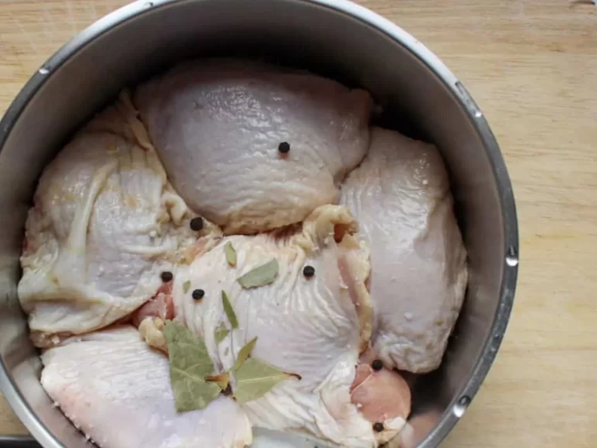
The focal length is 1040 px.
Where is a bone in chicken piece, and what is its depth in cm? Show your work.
Pixel: (102, 230)
Endpoints: (49, 345), (135, 110)
Size in pixels = sqrt((135 - 49)^2 + (345 - 110)^2) = 250 px
Actual size: about 11.7 cm
Distance = focal length * actual size / size in pixels = 1040 * 11.7 / 250 = 48.7 cm
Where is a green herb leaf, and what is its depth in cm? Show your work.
Pixel: (189, 369)
Endpoints: (176, 322), (199, 408)
Size in pixels = sqrt((199 - 176)^2 + (408 - 322)^2) = 89 px
Actual size: about 4.1 cm
Distance = focal length * actual size / size in pixels = 1040 * 4.1 / 89 = 47.9 cm
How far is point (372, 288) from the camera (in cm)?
48.0
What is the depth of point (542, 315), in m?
0.51
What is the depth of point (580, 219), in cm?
51.7
